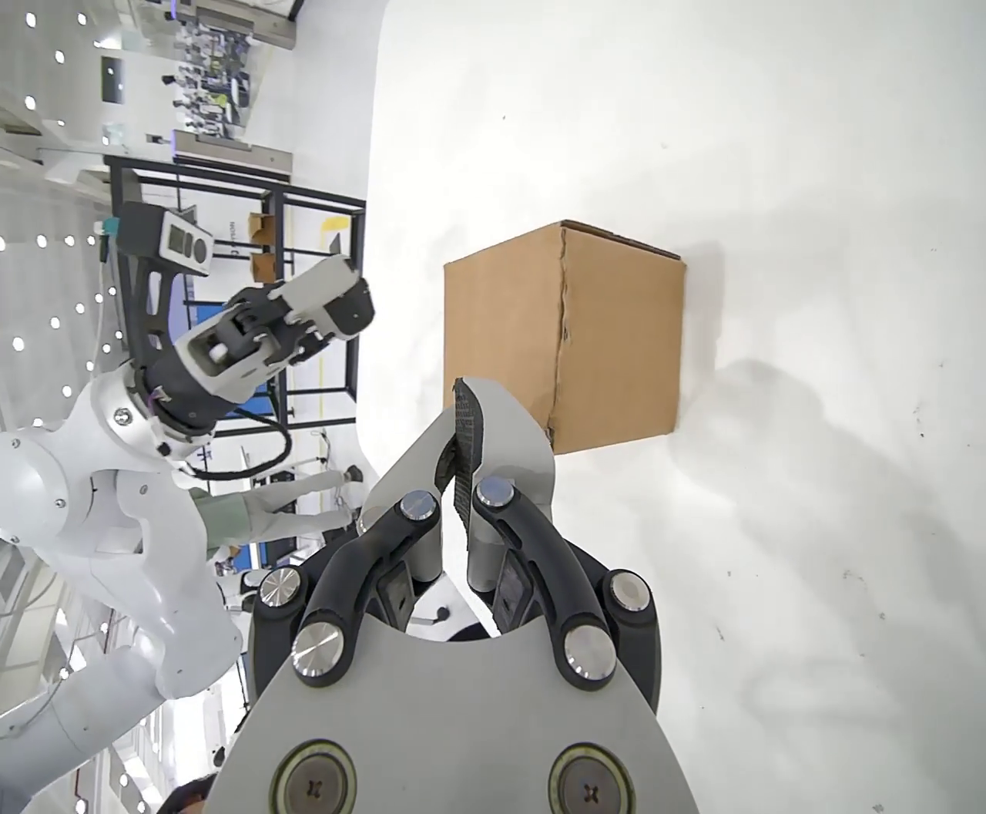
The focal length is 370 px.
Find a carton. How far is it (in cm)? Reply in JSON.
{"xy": [572, 339], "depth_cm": 13.4}
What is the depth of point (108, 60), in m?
3.470
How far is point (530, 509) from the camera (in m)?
0.077
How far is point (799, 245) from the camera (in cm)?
13.1
